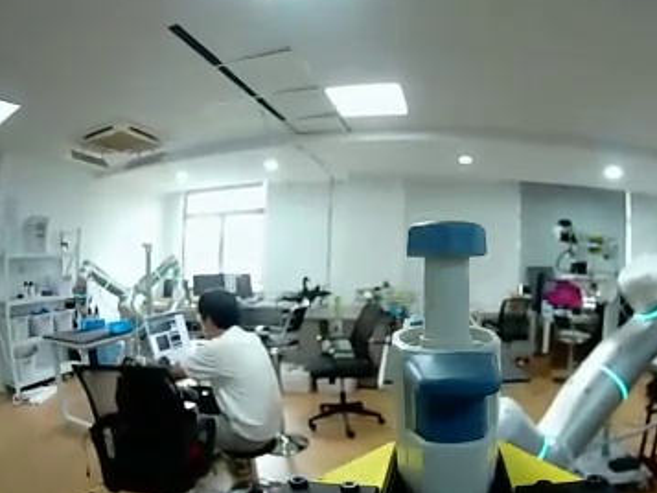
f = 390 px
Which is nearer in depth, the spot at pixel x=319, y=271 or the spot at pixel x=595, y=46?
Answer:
the spot at pixel x=595, y=46
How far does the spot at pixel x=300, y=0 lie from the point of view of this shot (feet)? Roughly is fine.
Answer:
about 6 feet
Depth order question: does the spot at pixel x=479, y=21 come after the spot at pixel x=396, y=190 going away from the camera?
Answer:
no
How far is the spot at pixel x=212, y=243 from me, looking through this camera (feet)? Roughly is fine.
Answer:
about 20 feet
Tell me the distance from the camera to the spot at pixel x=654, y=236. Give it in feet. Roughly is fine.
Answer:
about 14 feet
